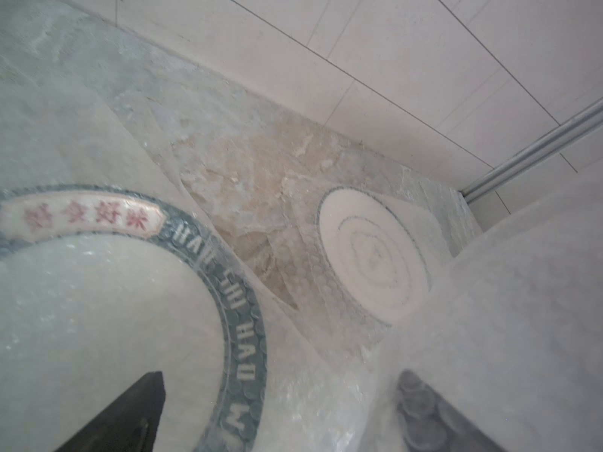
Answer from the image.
Query: which one closer to camera, the spot at (12, 40) or the spot at (223, 347)?
Result: spot at (223, 347)
Query: how far the spot at (12, 40) from the spot at (199, 430)
(Unit: m) A rough figure will do. Digits only.
Result: 0.32
Query: Which has more distance from the camera: the spot at (199, 430) or the spot at (328, 227)?
Result: spot at (328, 227)
Query: how far away is the spot at (402, 46) from the camera in this shot
(Unit: m) A rough figure will do. Digits only.
Result: 0.38
Query: What's the distance to the spot at (351, 225) from the camera position? (Unit: m) A rough figure will do. Digits only.
Result: 0.31
Query: Say the depth of the spot at (146, 220). (Unit: m) A rough figure will do. Digits only.
Result: 0.18
